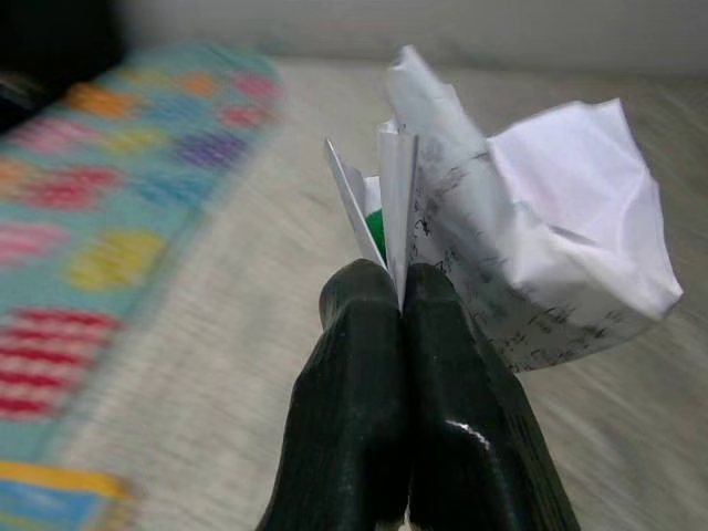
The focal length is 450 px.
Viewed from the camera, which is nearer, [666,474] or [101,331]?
[666,474]

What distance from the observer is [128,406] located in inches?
18.06

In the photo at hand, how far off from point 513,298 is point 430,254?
2.4cm

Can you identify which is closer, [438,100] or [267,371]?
[438,100]

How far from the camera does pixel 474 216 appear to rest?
97 millimetres

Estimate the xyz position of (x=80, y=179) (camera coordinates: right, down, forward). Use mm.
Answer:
(-477, -146, 785)

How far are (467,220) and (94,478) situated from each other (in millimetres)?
443

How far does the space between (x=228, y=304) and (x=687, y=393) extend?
21.20 inches

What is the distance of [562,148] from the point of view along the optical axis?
110mm

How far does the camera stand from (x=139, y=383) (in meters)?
0.481

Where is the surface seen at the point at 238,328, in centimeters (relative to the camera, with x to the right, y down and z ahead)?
(-13.9, 7.8, 54.3)

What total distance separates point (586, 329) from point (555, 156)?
4.2 centimetres

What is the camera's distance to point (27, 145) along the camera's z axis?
0.866 meters

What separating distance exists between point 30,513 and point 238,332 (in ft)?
0.790

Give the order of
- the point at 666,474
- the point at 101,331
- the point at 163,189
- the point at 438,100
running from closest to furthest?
the point at 438,100 → the point at 666,474 → the point at 101,331 → the point at 163,189

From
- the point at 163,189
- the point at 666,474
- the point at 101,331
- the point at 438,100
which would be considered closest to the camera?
the point at 438,100

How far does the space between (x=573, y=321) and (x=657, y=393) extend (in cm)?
50.8

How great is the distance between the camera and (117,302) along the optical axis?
22.30 inches

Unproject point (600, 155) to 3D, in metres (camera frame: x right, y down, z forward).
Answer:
(0.060, -0.026, 0.110)

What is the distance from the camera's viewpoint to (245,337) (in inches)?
20.90

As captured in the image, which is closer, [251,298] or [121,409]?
[121,409]

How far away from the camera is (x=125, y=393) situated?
0.471 metres

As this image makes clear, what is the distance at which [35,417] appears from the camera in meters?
0.445
